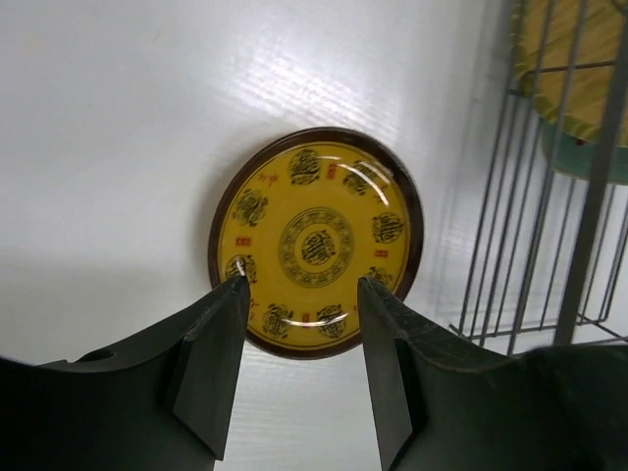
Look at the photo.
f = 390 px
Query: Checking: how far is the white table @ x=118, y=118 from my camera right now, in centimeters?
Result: Depth: 19.2 cm.
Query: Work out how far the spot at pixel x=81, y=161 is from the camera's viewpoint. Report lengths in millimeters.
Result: Somewhere near 190 mm.
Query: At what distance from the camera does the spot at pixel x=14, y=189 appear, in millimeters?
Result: About 181 mm from the camera.
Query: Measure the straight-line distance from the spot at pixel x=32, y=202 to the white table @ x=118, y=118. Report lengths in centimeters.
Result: Estimated: 5.8 cm.
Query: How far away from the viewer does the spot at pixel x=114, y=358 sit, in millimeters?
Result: Approximately 71 mm.
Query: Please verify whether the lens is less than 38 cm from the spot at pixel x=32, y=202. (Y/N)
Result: Y
